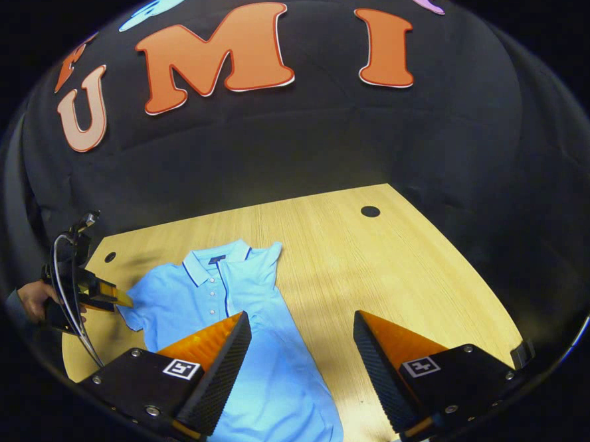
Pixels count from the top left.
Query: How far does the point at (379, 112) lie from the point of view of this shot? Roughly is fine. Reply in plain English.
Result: Along the camera's viewing axis, the point at (379, 112) is 432 millimeters out.
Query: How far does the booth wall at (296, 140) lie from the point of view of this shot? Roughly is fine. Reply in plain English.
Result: Along the camera's viewing axis, the booth wall at (296, 140) is 481 millimeters out.
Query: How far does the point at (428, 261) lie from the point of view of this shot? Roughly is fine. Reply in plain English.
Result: Along the camera's viewing axis, the point at (428, 261) is 351 millimeters out.
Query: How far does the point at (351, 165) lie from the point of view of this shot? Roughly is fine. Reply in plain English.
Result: Along the camera's viewing axis, the point at (351, 165) is 558 millimeters out.
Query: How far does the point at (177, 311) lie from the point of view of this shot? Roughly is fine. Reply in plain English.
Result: Along the camera's viewing axis, the point at (177, 311) is 325 millimeters out.
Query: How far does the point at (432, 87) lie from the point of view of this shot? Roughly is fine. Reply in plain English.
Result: Along the camera's viewing axis, the point at (432, 87) is 360 millimeters out.
